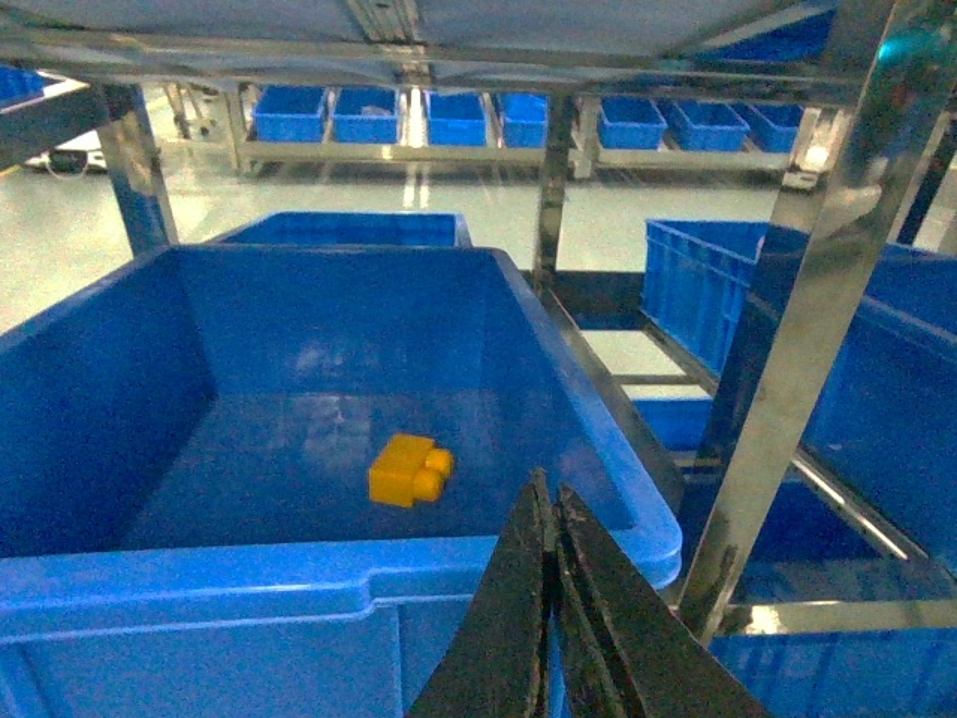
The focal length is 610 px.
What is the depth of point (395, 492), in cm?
50.2
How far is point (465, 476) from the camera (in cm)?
55.0
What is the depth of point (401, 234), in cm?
107.1
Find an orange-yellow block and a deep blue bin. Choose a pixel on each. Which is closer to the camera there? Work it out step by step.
Orange-yellow block: pixel (410, 471), depth: about 49.8 cm
Deep blue bin: pixel (201, 410), depth: about 63.7 cm
Comparison: 49.8 < 63.7
Closer to the camera: orange-yellow block
